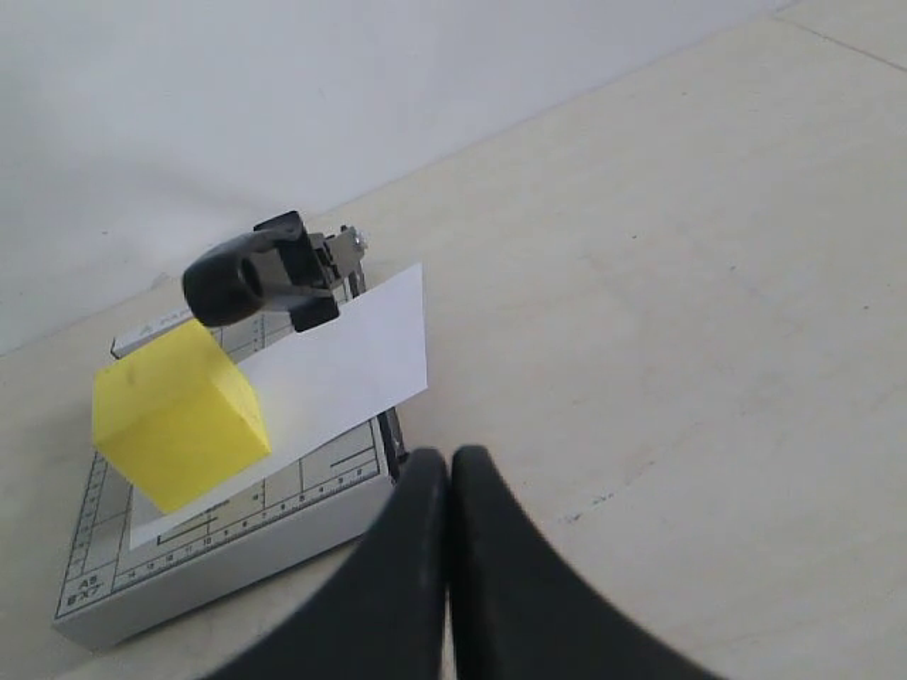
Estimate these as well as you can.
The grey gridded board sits 32.5 cm from the camera.
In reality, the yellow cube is 7.8 cm wide.
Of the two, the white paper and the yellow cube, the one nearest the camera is the yellow cube.
